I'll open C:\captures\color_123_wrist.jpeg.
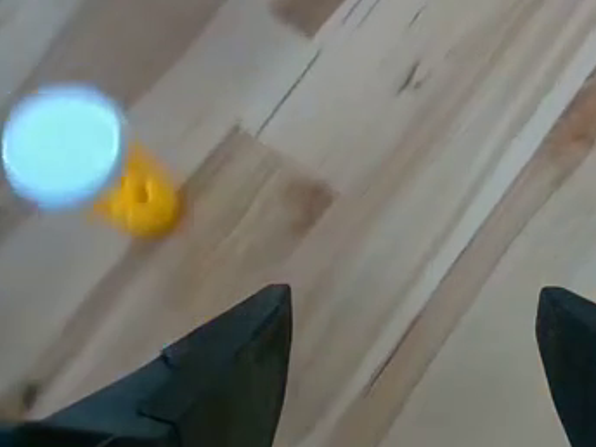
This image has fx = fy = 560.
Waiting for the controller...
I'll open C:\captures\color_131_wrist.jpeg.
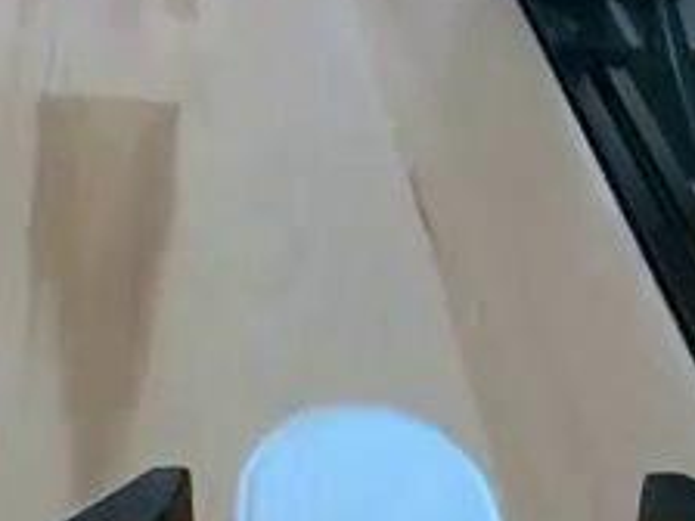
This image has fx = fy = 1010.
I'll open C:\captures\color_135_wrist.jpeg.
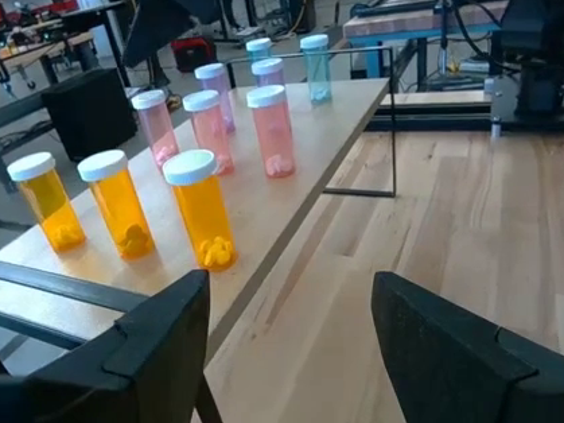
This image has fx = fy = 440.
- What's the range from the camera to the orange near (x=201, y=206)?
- 21.7 centimetres
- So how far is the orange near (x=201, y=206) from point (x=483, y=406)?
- 16.9 centimetres
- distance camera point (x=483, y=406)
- 6.6 centimetres
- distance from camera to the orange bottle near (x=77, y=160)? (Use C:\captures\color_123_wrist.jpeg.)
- 13.5 centimetres
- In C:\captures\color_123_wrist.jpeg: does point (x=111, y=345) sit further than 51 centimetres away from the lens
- No
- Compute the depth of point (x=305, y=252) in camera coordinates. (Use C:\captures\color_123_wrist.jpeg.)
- 20.6 centimetres
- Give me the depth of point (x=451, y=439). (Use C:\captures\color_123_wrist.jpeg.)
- 18.9 centimetres
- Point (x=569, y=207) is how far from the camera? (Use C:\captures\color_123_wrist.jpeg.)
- 19.7 centimetres
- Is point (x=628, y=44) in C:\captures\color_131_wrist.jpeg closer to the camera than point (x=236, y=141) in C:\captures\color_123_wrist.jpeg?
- No
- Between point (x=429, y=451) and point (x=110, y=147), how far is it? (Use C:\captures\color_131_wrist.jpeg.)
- 14.8 centimetres
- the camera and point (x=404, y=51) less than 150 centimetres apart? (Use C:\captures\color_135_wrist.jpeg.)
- No
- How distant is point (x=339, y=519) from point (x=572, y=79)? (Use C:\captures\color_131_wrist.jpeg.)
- 20.6 centimetres
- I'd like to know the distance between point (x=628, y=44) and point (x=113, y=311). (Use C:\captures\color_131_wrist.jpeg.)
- 16.1 centimetres
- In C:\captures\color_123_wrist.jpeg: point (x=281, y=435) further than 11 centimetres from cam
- Yes
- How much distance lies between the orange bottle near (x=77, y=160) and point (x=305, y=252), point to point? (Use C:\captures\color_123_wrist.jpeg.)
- 9.2 centimetres
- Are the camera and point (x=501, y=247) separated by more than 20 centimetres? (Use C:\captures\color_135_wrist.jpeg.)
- Yes
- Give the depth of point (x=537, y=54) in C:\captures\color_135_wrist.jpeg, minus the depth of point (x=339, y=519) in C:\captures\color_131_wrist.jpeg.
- 51.0 centimetres
